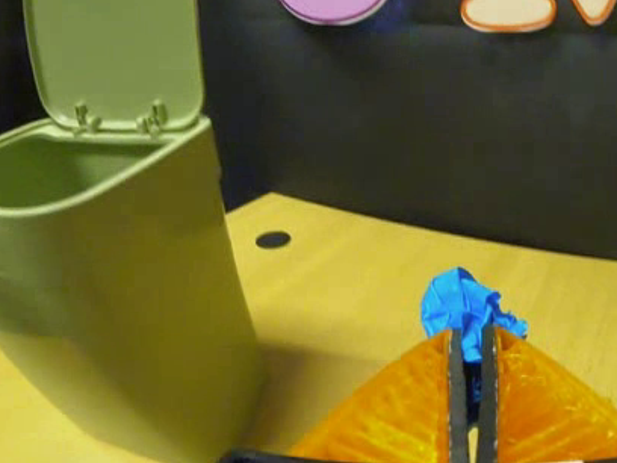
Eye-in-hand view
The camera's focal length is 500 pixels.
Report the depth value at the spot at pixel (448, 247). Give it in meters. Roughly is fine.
about 0.66 meters
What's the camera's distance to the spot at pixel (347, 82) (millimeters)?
about 694 millimeters
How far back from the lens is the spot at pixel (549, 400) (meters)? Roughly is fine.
about 0.10 meters
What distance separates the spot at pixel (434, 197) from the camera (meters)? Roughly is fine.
about 0.70 meters
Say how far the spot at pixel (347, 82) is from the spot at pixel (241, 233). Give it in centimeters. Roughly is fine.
about 31 centimeters
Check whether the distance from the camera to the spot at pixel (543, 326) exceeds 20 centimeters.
yes
